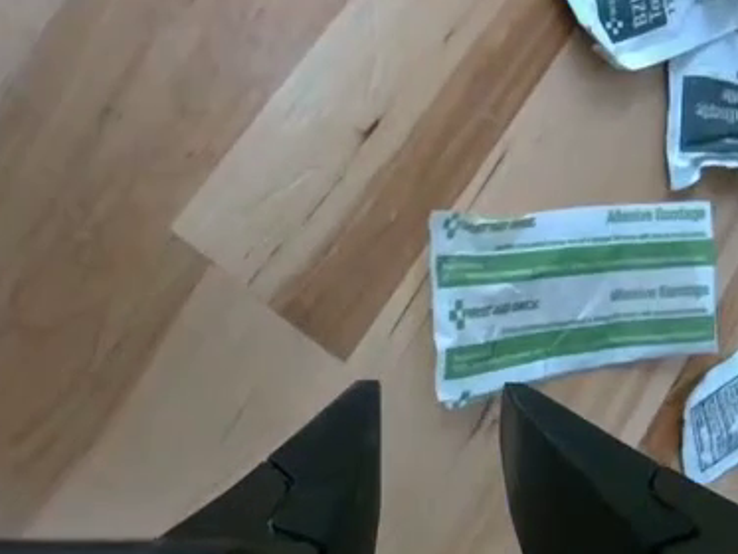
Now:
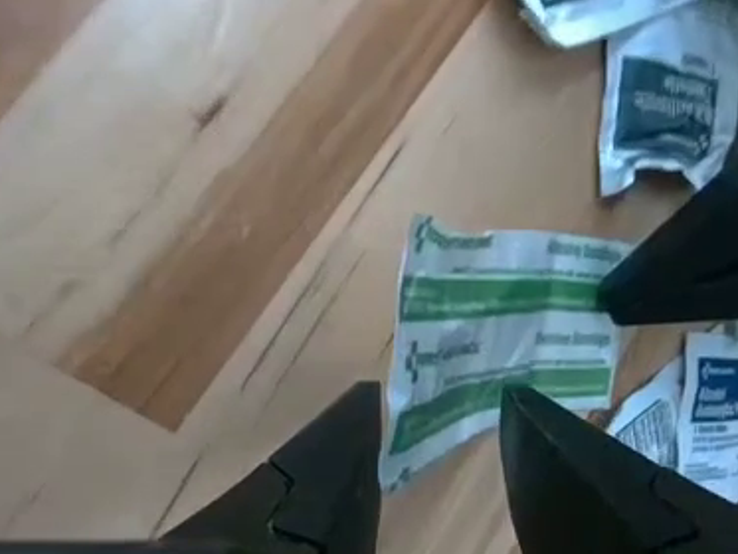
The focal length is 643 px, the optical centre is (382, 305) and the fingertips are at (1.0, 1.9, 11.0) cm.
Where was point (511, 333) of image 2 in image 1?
[577, 291]
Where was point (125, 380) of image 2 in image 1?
[313, 320]
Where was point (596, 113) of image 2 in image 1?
[662, 123]
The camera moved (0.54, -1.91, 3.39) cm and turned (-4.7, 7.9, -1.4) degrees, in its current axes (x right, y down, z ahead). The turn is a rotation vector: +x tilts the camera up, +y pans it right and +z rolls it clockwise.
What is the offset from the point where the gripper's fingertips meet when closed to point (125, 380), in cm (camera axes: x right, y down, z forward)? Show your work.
Same point in image 1: (313, 320)
Lens distortion: small
Without the rotation = (313, 320) rotated by (4.7, -7.9, 1.4) degrees = (221, 264)
Disparity in y = 264 − 380 = -116 px
Pixels from centre = 264 − 305 = -41 px
Depth = (focal length × move down − pixels from centre × move ahead) ÷ disparity = (643 × (-1.91) − (-41) × 3.39) ÷ (-116) = (-1228.13 − (-138.99)) ÷ (-116) = -1089.14 ÷ (-116) = 9.4 cm
Right of the camera = (x − centre x) × depth ÷ focal length = (125 − 382) × 9.4 ÷ 643 = -3.8 cm
Down from the camera = (y − centre y) × depth ÷ focal length = (380 − 305) × 9.4 ÷ 643 = 1.1 cm
Offset = (right, down, depth) − fingertips = (-3.8, 1.1, 9.4) − (1.0, 1.9, 11.0) = (-4.8, -0.8, -1.6) cm
If I closed now, would that point be between the fingertips? maybe
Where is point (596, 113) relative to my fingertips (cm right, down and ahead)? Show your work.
Same point in image 1: (662, 123)
Lens distortion: small
Without the rotation = (662, 123) rotated by (4.7, -7.9, 1.4) degrees = (572, 81)
Disparity in y = 81 − 113 = -32 px
Pixels from centre = 81 − 305 = -224 px
Depth = (focal length × move down − pixels from centre × move ahead) ÷ disparity = (643 × (-1.91) − (-224) × 3.39) ÷ (-32) = (-1228.13 − (-759.36)) ÷ (-32) = -468.77 ÷ (-32) = 14.6 cm
Right of the camera = (x − centre x) × depth ÷ focal length = (596 − 382) × 14.6 ÷ 643 = 4.9 cm
Down from the camera = (y − centre y) × depth ÷ focal length = (113 − 305) × 14.6 ÷ 643 = -4.4 cm
Offset = (right, down, depth) − fingertips = (4.9, -4.4, 14.6) − (1.0, 1.9, 11.0) = (3.9, -6.3, 3.6) cm
If I closed now, would that point be between the fingertips? no
